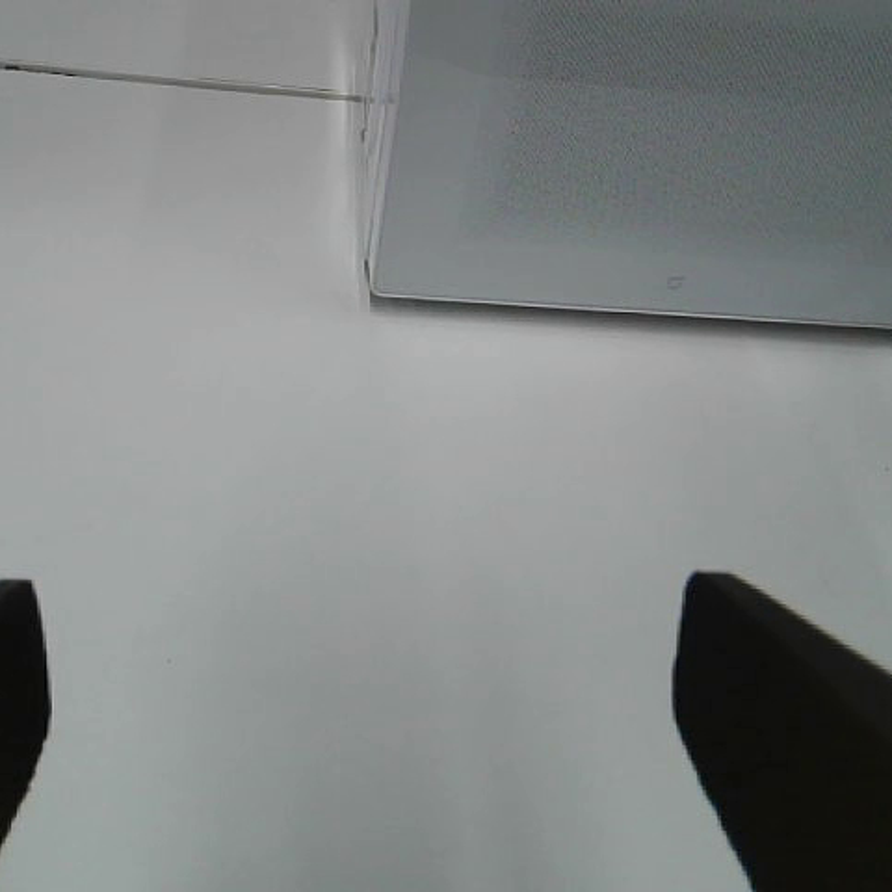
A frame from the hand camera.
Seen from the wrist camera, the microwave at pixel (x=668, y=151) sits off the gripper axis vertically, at 3 centimeters up.
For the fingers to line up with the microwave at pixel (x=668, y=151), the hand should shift 14 centimeters to the right.
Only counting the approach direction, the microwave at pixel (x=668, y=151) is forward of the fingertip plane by 33 centimeters.
